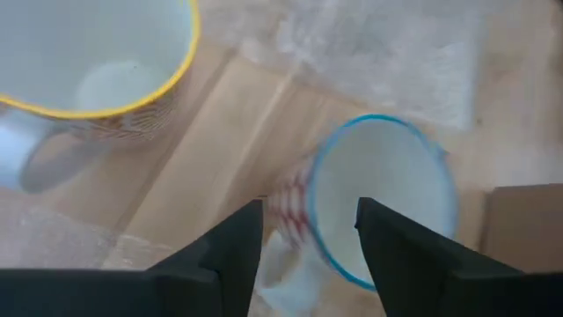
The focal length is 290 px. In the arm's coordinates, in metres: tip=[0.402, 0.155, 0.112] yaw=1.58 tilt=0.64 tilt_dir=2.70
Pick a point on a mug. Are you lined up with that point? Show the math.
Mug: pixel (97, 55)
Spot straight below the gripper: (250, 214)
Offset right in the image ~ -0.111 m
Offset up in the image ~ 0.103 m
Image right, in the arm's axes = (cos(yaw), sin(yaw)) = (cos(1.58), sin(1.58)) = (-0.009, 1.000)
Image up, in the arm's axes = (-sin(yaw), cos(yaw)) = (-1.000, -0.009)
Move = offset right * image right + offset up * image up = -0.111 * (-0.009, 1.000) + 0.103 * (-1.000, -0.009) = (-0.102, -0.112) m
New position = tip + move = (0.402, 0.155) + (-0.102, -0.112) = (0.300, 0.043) m
Length of the move = sqrt((-0.102)**2 + (-0.112)**2) = 0.151 m
Lined up (within 0.02 m)? 0.151 >= 0.02, so no
